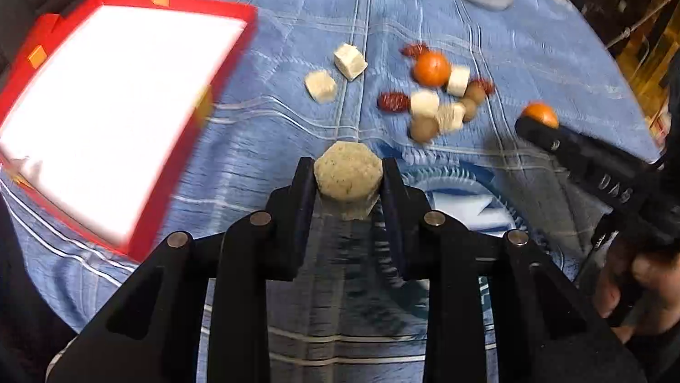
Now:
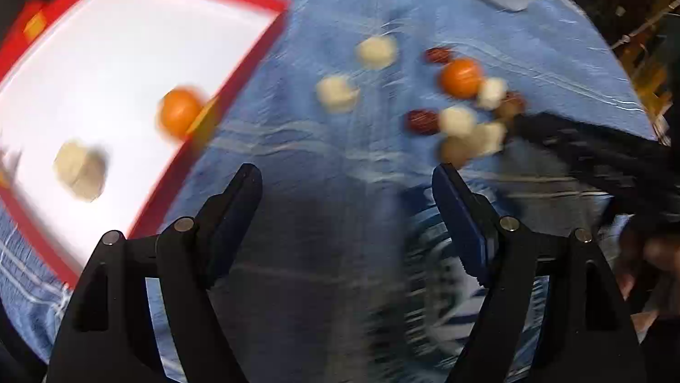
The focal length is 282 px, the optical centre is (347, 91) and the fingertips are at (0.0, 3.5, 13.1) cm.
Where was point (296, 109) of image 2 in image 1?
[289, 95]
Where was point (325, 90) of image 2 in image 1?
[313, 81]
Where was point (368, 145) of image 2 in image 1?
[347, 122]
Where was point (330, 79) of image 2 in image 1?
[317, 72]
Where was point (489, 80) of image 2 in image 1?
[459, 70]
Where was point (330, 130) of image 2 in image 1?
[316, 111]
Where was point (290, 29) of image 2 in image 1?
[286, 32]
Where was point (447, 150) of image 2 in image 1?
[416, 127]
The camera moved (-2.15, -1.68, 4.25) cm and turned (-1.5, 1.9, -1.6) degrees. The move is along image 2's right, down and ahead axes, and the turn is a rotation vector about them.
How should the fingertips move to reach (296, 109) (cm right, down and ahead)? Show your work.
Same point in image 1: (289, 95)
Lens distortion: small
With the camera's turn undone = (289, 95) rotated by (1.5, -1.9, 1.6) degrees = (279, 86)
Disparity in y = 86 − 109 = -23 px
Pixels from centre = 86 − 91 = -5 px
Depth = (focal length × move down − pixels from centre × move ahead) / disparity = (282 × (-1.68) − (-5) × 4.25) / (-23) = (-473.76 − (-21.25)) / (-23) = -452.51 / (-23) = 19.7 cm
Right of the camera = (x − centre x) × depth / focal length = (296 − 347) × 19.7 / 282 = -3.6 cm
Down from the camera = (y − centre y) × depth / focal length = (109 − 91) × 19.7 / 282 = 1.3 cm
Offset = (right, down, depth) − fingertips = (-3.6, 1.3, 19.7) − (0.0, 3.5, 13.1) = (-3.6, -2.2, 6.6) cm
Between the fingers? no
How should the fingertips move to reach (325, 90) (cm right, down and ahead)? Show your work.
Same point in image 1: (313, 81)
Lens distortion: small
With the camera's turn undone = (313, 81) rotated by (1.5, -1.9, 1.6) degrees = (304, 72)
Disparity in x = 304 − 325 = -21 px
Pixels from centre = 304 − 347 = -43 px
Depth = (focal length × move right − pixels from centre × move ahead) / disparity = (282 × (-2.15) − (-43) × 4.25) / (-21) = (-606.3 − (-182.75)) / (-21) = -423.55 / (-21) = 20.2 cm
Right of the camera = (x − centre x) × depth / focal length = (325 − 347) × 20.2 / 282 = -1.6 cm
Down from the camera = (y − centre y) × depth / focal length = (90 − 91) × 20.2 / 282 = -0.1 cm
Offset = (right, down, depth) − fingertips = (-1.6, -0.1, 20.2) − (0.0, 3.5, 13.1) = (-1.6, -3.6, 7.1) cm
Between the fingers? no
